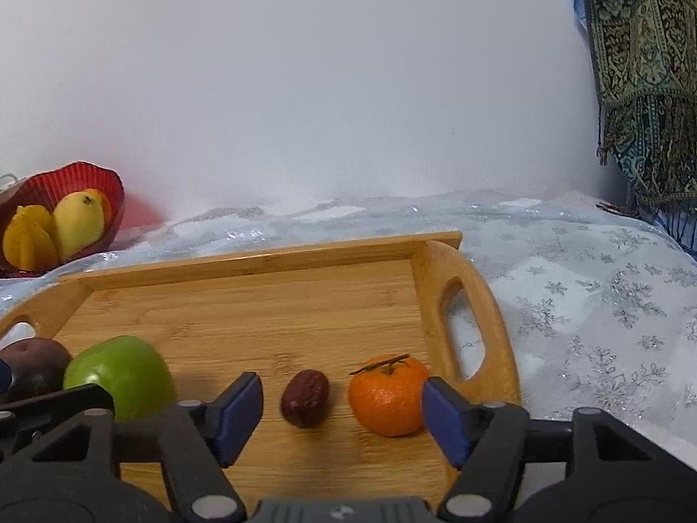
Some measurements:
The Euclidean distance from the small red date at x=305, y=395 to the white patterned cloth at x=616, y=322 measures 212 mm.
In terms of distance to the camera, between the wooden tray and the small red date the larger belongs to the wooden tray.
For the small red date, the width is 22 mm.
